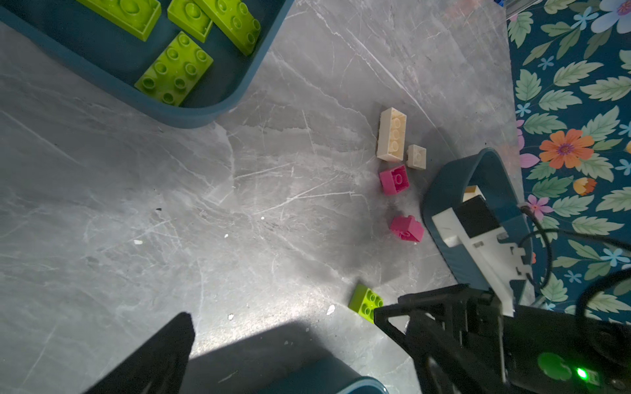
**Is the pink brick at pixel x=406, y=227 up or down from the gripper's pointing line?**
down

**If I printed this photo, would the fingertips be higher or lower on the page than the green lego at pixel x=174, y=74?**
Lower.

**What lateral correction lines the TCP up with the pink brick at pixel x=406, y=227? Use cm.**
right 14.5

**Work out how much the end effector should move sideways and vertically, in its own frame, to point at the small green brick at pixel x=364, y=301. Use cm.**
right 7.7; down 13.9

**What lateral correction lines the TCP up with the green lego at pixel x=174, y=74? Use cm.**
left 10.7

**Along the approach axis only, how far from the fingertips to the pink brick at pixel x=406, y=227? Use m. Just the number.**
0.194

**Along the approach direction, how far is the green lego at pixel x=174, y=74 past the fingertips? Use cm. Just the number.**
15.1

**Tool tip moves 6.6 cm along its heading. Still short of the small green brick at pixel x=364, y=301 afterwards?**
Yes.

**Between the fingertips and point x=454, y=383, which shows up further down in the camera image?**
Point x=454, y=383.

